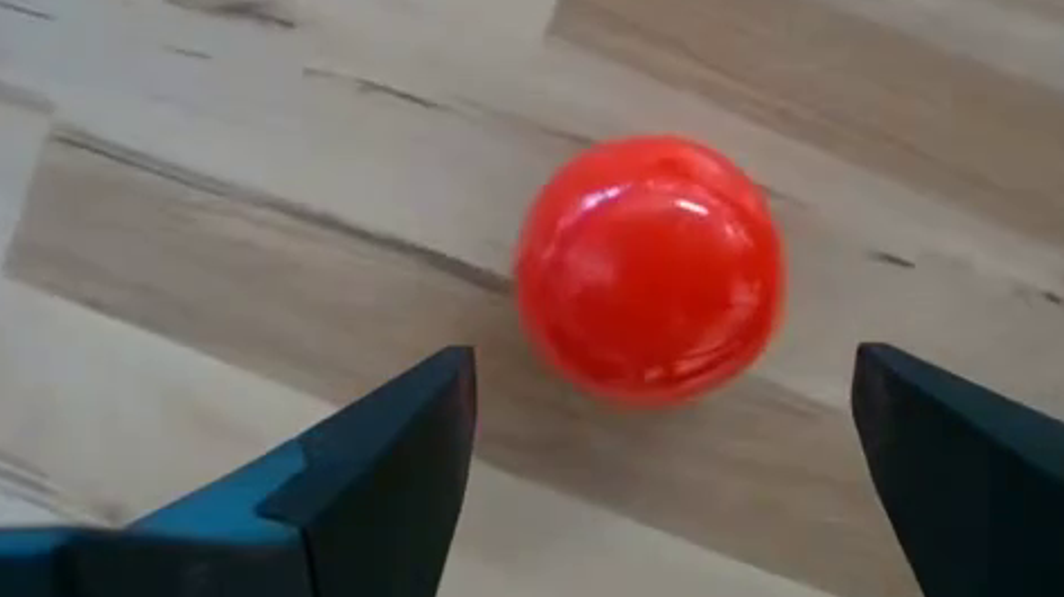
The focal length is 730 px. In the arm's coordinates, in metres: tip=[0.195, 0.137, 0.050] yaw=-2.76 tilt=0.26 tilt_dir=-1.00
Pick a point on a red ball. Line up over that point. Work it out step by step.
Red ball: pixel (648, 257)
Going straight down, the gripper lands at: (665, 331)
Gap right in the picture ≈ -0.003 m
Gap up in the picture ≈ 0.013 m
Picture right, in the arm's axes = (cos(yaw), sin(yaw)) = (cos(-2.76), sin(-2.76)) = (-0.928, -0.372)
Picture up, in the arm's axes = (-sin(yaw), cos(yaw)) = (0.372, -0.928)
Move = gap right × picture right + gap up × picture up = -0.003 × (-0.928, -0.372) + 0.013 × (0.372, -0.928) = (0.008, -0.011) m
New position = tip + move = (0.195, 0.137) + (0.008, -0.011) = (0.203, 0.126) m
Length of the move = √(0.008² + (-0.011)²) = 0.014 m
Lined up to begin with (within 0.02 m)? 0.014 < 0.02, so yes
